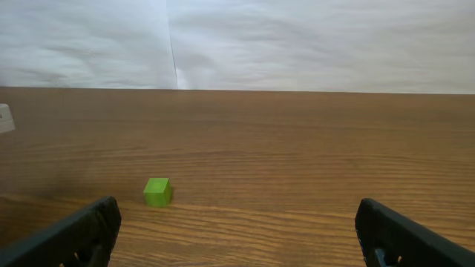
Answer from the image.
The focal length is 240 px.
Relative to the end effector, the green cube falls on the left.
